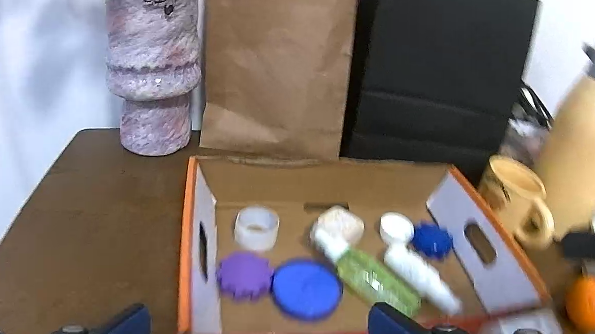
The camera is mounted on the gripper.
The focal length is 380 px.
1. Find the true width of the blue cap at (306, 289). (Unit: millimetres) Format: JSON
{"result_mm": 66}
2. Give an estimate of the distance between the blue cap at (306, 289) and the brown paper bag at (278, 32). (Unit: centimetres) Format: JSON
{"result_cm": 33.7}
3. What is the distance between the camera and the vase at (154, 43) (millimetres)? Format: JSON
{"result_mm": 417}
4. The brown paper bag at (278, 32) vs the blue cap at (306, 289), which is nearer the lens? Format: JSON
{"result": "blue cap"}
